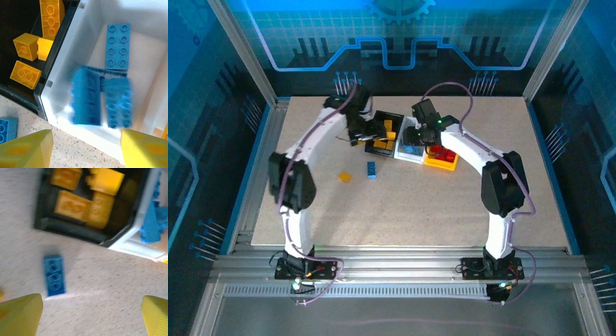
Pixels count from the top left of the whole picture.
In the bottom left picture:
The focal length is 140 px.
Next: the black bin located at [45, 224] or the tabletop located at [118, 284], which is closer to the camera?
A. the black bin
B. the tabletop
A
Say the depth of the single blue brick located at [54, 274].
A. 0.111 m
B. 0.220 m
B
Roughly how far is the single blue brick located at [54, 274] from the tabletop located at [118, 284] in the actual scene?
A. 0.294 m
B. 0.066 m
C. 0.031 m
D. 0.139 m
D
